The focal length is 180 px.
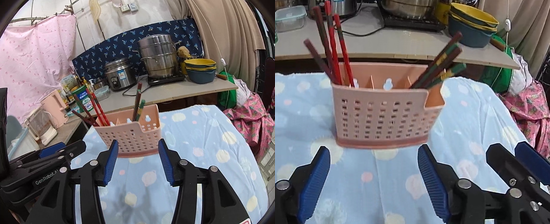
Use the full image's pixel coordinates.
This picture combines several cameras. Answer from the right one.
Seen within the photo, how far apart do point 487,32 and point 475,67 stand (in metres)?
0.199

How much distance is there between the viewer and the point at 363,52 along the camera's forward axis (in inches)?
21.13

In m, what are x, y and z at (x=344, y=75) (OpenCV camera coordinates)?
(-0.106, -0.058, 0.272)

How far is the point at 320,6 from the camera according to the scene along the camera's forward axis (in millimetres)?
616

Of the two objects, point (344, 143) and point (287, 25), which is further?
point (287, 25)

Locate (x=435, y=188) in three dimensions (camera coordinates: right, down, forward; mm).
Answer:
(13, 39, 90)

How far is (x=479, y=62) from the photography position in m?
0.680

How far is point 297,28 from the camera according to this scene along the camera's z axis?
590 mm

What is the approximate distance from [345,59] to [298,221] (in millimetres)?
244

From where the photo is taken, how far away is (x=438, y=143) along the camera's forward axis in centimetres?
38.3

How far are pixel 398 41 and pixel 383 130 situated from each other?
439 mm

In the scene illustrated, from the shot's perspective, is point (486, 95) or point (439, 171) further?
point (486, 95)

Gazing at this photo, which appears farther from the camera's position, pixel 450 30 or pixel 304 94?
pixel 450 30

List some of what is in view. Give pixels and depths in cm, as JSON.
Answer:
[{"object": "counter", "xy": [372, 46], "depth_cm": 57.4}, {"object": "pink perforated utensil basket", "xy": [383, 115], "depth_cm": 28.1}, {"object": "blue spotted cloth", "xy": [378, 205], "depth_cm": 26.4}]

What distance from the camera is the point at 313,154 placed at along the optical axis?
0.949 ft

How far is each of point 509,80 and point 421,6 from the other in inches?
23.30

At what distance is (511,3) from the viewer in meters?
0.935

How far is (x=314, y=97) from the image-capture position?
1.260 feet
